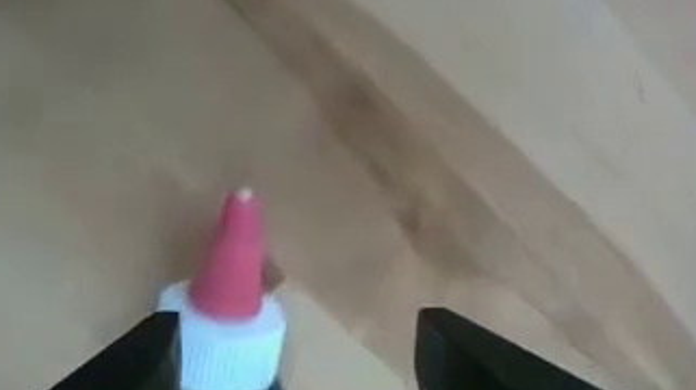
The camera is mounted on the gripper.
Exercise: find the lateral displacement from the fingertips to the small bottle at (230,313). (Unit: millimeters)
left 14 millimeters
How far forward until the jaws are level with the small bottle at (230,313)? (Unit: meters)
0.034 meters
